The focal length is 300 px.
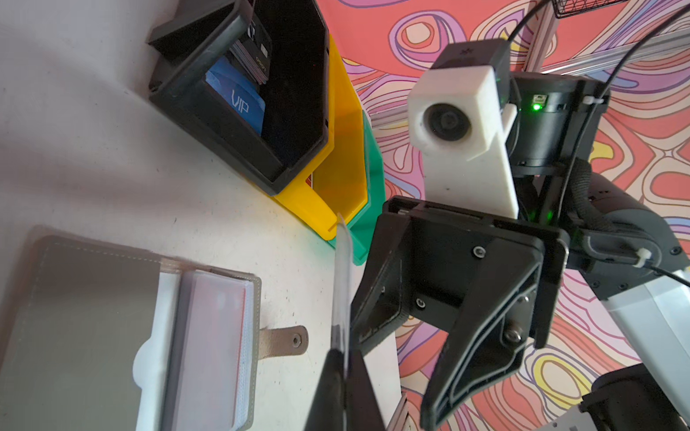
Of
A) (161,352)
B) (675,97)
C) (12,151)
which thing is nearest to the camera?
(12,151)

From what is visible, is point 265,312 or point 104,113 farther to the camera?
point 265,312

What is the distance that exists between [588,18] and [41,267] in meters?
0.949

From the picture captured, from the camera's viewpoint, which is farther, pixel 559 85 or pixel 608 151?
pixel 608 151

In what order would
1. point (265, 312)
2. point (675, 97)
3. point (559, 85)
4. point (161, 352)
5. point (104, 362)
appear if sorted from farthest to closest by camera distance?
point (675, 97) > point (265, 312) > point (559, 85) > point (161, 352) > point (104, 362)

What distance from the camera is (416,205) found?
0.636ft

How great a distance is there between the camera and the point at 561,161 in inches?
8.64

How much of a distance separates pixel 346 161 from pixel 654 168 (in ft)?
2.453

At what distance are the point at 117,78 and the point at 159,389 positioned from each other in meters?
0.164

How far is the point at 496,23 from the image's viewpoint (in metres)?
0.659

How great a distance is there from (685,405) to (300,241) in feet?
1.272

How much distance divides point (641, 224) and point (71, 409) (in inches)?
13.54

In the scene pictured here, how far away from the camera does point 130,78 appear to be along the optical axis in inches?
6.73

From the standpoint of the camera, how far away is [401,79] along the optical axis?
30.99 inches

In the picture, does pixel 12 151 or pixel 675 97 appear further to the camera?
pixel 675 97

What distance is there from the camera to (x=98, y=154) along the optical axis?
149 mm

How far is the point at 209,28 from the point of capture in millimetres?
175

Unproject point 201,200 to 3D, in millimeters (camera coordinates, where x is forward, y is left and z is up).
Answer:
(212, 103, 11)

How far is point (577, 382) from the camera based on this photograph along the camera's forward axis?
0.662 meters

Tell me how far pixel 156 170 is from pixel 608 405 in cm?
47.8

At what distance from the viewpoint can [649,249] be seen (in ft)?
0.694

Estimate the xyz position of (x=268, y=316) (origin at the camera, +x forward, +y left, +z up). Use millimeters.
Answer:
(273, 69, -85)

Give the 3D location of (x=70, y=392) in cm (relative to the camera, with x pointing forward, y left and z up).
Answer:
(12.9, 11.8, -7.1)
